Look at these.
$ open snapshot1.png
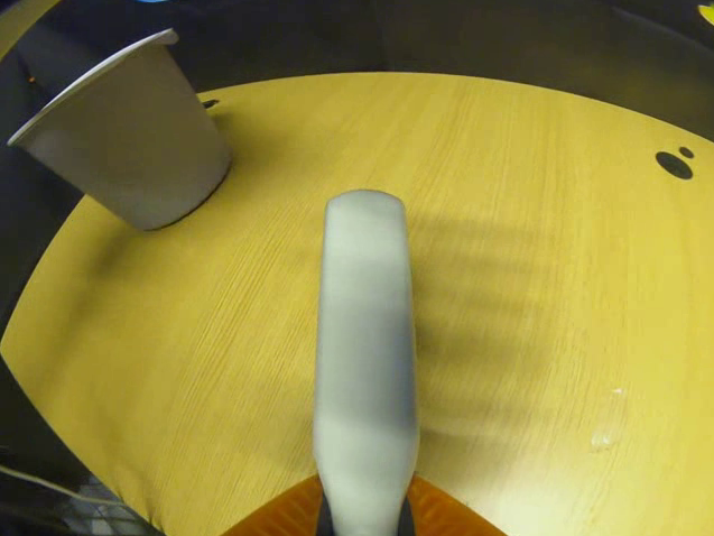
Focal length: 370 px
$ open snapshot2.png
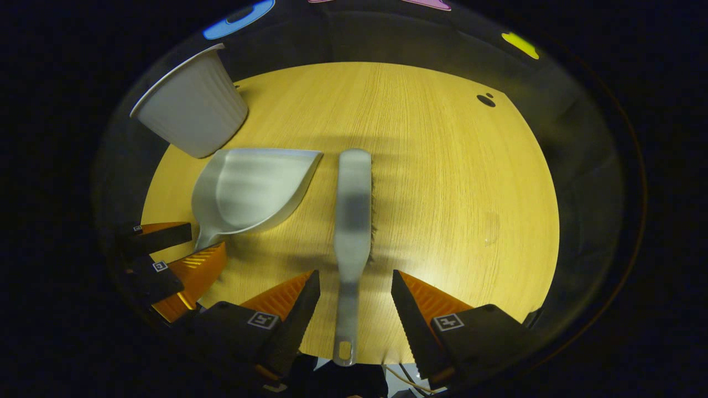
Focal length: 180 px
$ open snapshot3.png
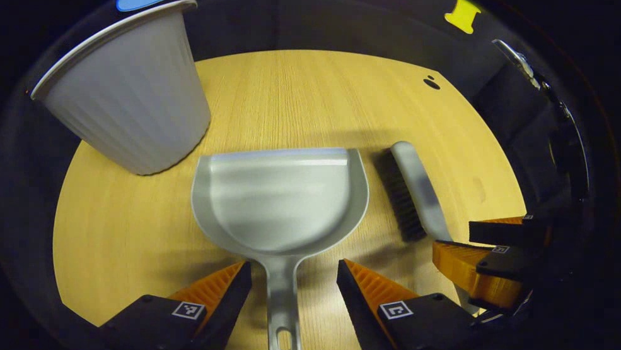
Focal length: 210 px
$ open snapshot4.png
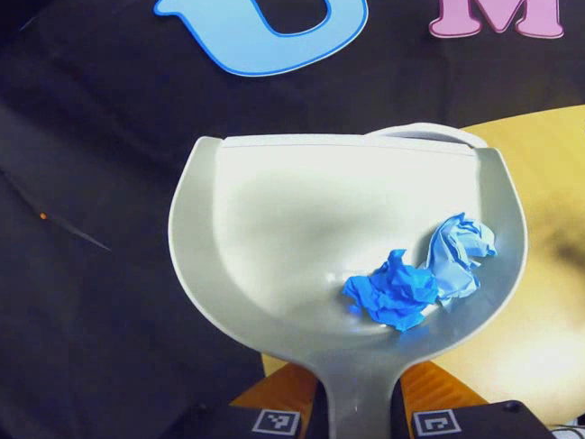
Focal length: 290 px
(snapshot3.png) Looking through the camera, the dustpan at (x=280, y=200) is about 7.6 inches away.
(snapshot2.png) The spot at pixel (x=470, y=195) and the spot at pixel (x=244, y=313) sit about 11.3 inches from each other.
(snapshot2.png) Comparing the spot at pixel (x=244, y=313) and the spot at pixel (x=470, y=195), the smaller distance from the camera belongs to the spot at pixel (x=244, y=313).
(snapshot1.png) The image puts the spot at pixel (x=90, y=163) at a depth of 10.8 inches.
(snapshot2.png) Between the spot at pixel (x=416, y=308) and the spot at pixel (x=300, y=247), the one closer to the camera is the spot at pixel (x=416, y=308).
